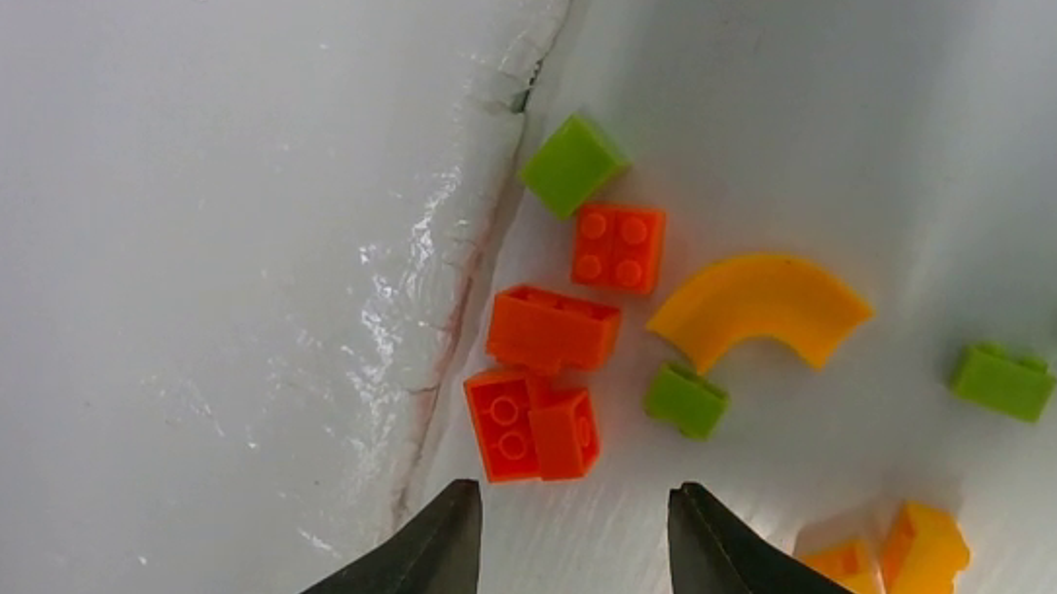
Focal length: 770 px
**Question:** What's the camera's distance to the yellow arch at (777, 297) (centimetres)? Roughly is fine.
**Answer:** It's roughly 15 cm from the lens.

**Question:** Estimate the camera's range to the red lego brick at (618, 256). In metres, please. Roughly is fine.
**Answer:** It's roughly 0.15 m from the lens.

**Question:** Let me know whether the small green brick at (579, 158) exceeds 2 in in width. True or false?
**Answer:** False.

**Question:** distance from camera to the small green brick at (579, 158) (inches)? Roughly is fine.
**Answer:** I'd say 6 in.

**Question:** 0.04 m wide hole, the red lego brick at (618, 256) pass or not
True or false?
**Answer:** True.

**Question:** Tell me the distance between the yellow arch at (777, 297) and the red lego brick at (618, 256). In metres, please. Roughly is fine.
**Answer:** Roughly 0.03 m in a straight line.

